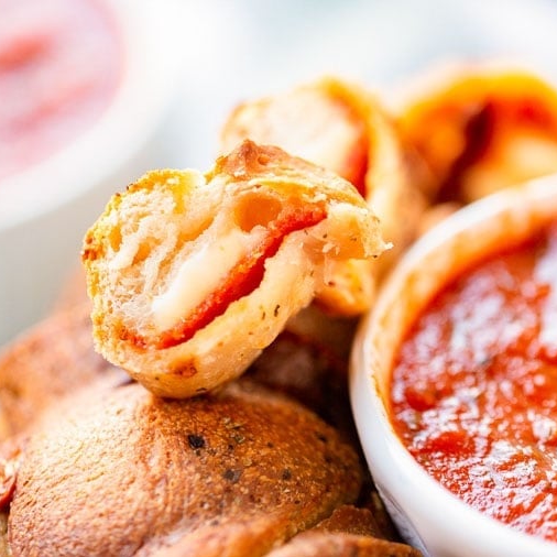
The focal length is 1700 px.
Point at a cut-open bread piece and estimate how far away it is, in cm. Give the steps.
Pixel: (217, 264)
Edge pixels: (96, 337), (351, 185)
Span in pixels = √((351 − 96)² + (337 − 185)²) = 297 px
Actual span ≈ 4.2 cm
Depth = focal length × actual span / span in pixels = 1700 × 4.2 / 297 = 24.0 cm
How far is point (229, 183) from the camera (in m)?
0.24
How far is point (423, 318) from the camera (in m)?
0.28
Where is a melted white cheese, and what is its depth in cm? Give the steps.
Pixel: (201, 276)
Edge pixels: (153, 321), (260, 227)
Span in pixels = √((260 − 153)² + (321 − 227)²) = 142 px
Actual span ≈ 2.0 cm
Depth = focal length × actual span / span in pixels = 1700 × 2.0 / 142 = 23.9 cm
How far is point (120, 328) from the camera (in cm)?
24.1
